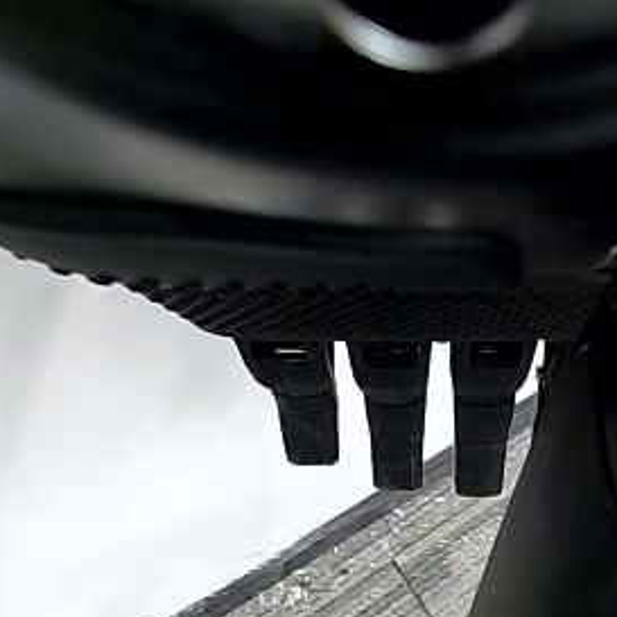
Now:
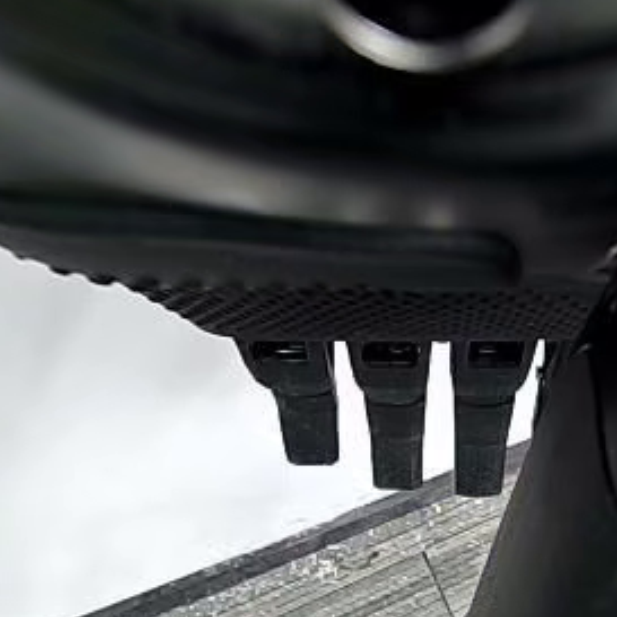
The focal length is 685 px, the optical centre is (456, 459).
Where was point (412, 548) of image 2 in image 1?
[381, 558]
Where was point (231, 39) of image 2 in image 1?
on the gripper
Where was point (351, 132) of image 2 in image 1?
on the gripper
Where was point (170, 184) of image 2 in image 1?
on the gripper
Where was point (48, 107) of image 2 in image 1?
on the gripper
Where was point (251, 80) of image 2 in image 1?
on the gripper
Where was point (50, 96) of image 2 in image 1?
on the gripper
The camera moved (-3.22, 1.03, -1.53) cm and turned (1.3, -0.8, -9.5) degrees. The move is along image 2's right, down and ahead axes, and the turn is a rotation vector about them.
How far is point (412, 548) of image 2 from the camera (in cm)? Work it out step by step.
In image 1: (381, 558)
Lens distortion: small
With the camera's turn undone = (381, 558) rotated by (-1.3, 0.8, 9.5) degrees = (374, 561)
Parallax in x = 374 − 412 = -38 px
Pixels from centre = 374 − 456 = -82 px
Depth = (focal length × move right − pixels from centre × move ahead) / parallax = (685 × (-3.22) − (-82) × (-1.53)) / (-38) = (-2205.7 − 125.46) / (-38) = -2331.16 / (-38) = 61.3 cm
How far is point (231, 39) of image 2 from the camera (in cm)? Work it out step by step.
In image 1: it moves with the camera, so can't triangulate
Depth ≈ 4.8 cm
